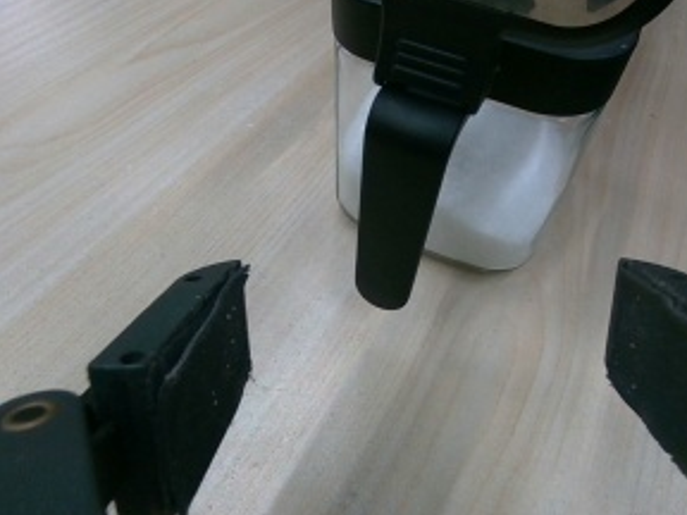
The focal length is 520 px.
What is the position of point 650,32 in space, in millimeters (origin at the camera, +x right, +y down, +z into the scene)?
(170, -125, 271)

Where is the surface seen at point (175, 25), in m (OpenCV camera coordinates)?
(-0.084, -0.118, 0.268)

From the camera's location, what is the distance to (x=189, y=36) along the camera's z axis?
0.261 meters

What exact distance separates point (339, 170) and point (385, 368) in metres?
0.067

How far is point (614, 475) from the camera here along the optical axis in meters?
0.132

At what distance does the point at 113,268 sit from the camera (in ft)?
0.573

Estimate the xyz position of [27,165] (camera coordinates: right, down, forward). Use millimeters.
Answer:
(-118, -34, 204)

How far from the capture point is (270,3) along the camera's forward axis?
11.18 inches

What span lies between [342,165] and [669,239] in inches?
4.85

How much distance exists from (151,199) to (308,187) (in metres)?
0.057

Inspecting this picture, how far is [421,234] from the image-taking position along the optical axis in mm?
123

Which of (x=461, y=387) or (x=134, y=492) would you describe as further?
(x=461, y=387)

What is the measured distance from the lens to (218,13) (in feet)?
0.908

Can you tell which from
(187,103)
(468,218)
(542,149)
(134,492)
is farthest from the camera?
(187,103)

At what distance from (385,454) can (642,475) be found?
69 millimetres

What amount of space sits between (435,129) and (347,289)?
76 mm

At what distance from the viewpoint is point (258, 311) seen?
165mm

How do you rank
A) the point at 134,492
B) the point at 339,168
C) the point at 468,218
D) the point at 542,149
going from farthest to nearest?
the point at 339,168, the point at 468,218, the point at 542,149, the point at 134,492

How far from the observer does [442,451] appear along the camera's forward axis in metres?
0.137

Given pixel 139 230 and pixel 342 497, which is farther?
pixel 139 230

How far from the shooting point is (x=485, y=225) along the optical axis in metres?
0.154

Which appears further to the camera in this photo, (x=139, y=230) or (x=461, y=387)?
(x=139, y=230)

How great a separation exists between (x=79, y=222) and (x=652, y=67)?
27.0 cm
